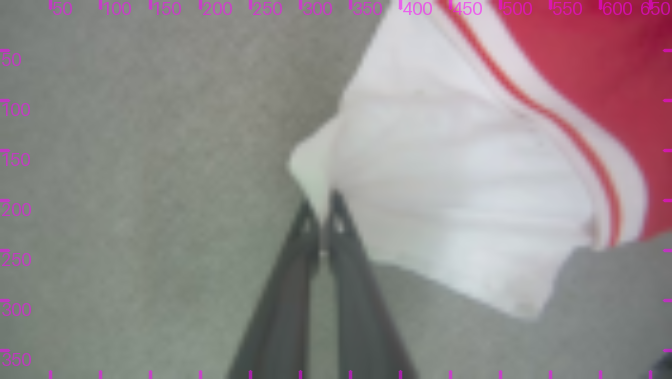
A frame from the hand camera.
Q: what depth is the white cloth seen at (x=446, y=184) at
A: about 0.114 m
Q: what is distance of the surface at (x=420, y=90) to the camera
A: about 0.116 m
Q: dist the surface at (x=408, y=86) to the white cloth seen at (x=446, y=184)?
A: about 0.048 m
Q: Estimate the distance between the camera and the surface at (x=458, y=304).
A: about 0.123 m
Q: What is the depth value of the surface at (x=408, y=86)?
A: about 0.116 m
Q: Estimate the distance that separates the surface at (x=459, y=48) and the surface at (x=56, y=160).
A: about 0.214 m
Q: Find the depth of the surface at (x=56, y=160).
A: about 0.132 m
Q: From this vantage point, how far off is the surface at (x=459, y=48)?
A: about 0.113 m
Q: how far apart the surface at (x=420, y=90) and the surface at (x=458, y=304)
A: about 0.104 m
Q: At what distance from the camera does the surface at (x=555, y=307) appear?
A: about 0.124 m
